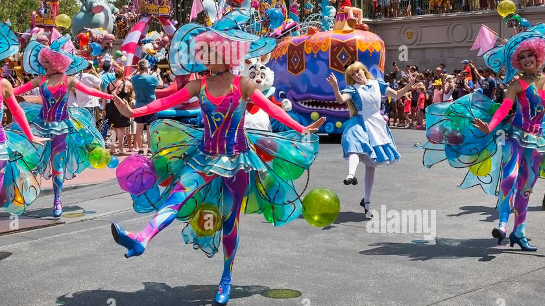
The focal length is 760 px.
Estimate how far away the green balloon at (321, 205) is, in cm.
507.8
